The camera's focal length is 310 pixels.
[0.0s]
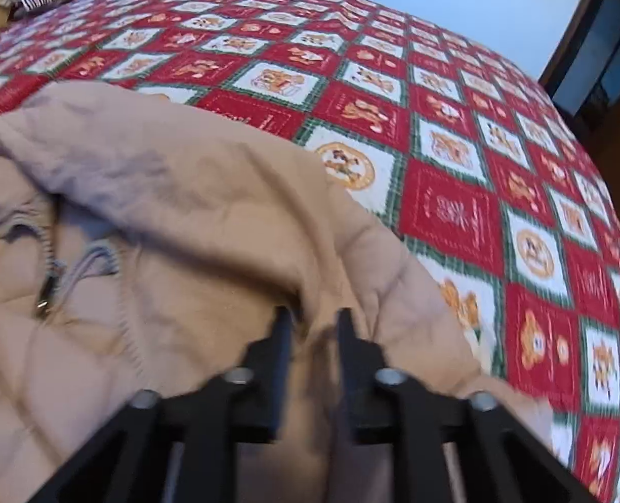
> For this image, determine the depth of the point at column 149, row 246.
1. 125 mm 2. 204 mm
1. 125 mm
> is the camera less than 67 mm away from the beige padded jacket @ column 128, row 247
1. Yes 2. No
2. No
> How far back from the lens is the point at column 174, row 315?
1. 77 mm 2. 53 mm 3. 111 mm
3. 111 mm
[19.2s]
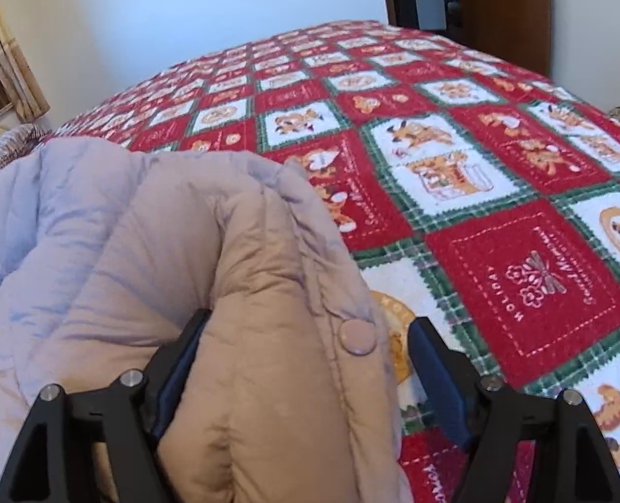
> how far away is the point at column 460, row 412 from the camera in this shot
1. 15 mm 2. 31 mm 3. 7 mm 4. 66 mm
4. 66 mm
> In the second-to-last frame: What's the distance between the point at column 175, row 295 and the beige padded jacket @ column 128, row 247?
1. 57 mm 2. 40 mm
2. 40 mm
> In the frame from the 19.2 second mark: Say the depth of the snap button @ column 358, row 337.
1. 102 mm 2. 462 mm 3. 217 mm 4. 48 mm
1. 102 mm
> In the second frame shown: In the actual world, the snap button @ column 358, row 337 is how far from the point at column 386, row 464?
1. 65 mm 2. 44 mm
2. 44 mm
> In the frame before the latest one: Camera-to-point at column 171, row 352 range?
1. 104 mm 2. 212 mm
1. 104 mm
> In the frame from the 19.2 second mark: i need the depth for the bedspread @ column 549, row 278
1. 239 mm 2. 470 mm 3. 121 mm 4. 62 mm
3. 121 mm
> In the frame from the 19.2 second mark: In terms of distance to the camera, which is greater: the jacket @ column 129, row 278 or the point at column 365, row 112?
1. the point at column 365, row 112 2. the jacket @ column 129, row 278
1. the point at column 365, row 112
